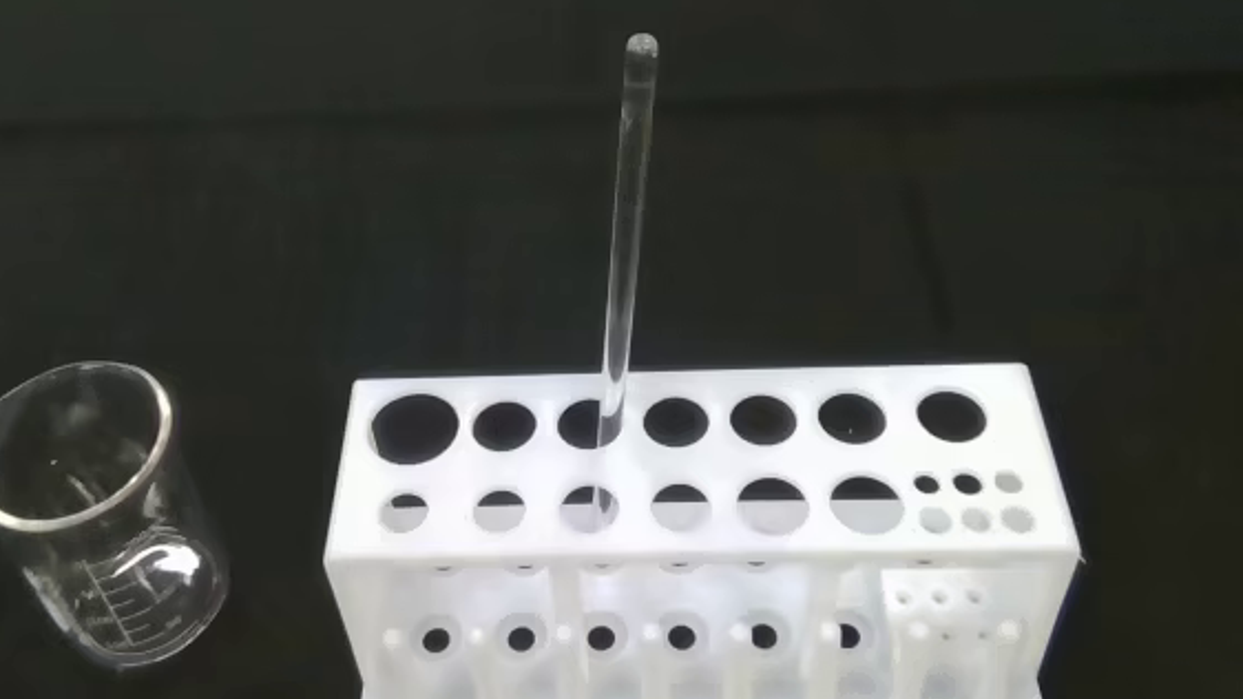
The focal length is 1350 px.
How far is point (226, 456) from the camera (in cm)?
55.8
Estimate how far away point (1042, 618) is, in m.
0.428
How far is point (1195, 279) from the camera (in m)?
0.589
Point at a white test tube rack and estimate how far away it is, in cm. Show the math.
Pixel: (702, 545)
Edge pixels: (326, 540), (1078, 540)
Apparent size = 1078 - 326 = 752 px
Actual size ≈ 22.7 cm
Distance from the camera = focal length · actual size / apparent size = 1350 · 22.7 / 752 = 40.8 cm
